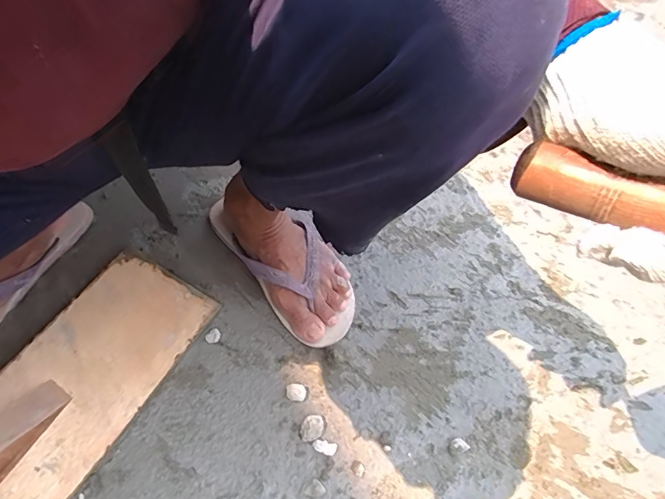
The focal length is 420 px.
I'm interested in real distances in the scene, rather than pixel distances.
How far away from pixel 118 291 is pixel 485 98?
0.481m

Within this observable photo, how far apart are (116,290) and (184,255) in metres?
0.094

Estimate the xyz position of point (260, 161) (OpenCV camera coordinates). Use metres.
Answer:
(-0.042, -0.051, 0.247)

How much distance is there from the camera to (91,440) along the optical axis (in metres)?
0.414

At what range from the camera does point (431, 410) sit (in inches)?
17.77

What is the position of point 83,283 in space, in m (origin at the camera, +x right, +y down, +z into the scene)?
(-0.315, 0.043, 0.520)

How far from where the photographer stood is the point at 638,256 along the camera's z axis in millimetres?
201

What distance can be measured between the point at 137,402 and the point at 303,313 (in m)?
0.199

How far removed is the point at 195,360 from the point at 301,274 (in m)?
0.155

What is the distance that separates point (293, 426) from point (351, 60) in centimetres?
38.4

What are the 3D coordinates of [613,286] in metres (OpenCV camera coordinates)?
(0.347, 0.046, 0.539)

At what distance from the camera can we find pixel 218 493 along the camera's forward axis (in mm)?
402

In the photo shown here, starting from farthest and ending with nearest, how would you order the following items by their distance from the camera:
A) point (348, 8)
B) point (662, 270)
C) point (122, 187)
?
point (122, 187)
point (662, 270)
point (348, 8)

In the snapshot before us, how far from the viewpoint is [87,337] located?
1.544ft

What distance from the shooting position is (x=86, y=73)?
186mm

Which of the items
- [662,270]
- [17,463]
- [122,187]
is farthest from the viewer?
[122,187]

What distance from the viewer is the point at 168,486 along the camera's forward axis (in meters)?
0.403

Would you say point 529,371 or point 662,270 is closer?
point 662,270

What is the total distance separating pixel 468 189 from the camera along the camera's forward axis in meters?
0.626

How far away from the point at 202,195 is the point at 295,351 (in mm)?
276

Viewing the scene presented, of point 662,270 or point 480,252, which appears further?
point 480,252

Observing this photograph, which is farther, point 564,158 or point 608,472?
point 608,472

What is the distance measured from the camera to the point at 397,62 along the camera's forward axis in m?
0.141
